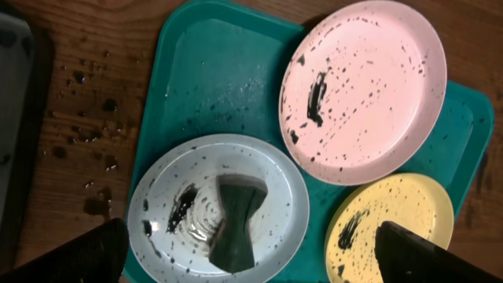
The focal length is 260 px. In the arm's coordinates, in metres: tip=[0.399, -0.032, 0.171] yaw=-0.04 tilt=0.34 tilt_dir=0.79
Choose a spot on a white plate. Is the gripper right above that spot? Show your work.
White plate: at (210, 156)
Going straight down, the gripper lands at: (212, 141)
Offset right in the image: about -0.001 m
Offset up in the image: about -0.017 m
Image right, in the arm's axes = (cos(yaw), sin(yaw)) = (cos(-0.04), sin(-0.04)) = (0.999, -0.040)
Image up, in the arm's axes = (-sin(yaw), cos(yaw)) = (0.040, 0.999)
Move = offset right * image right + offset up * image up = -0.001 * (0.999, -0.040) + (-0.017) * (0.040, 0.999) = (-0.002, -0.017) m
Goal = tip + move = (0.399, -0.032) + (-0.002, -0.017) = (0.397, -0.049) m
Distance to move = sqrt((-0.002)^2 + (-0.017)^2) = 0.017 m
Lined up (within 0.02 m)? 0.017 < 0.02, so yes
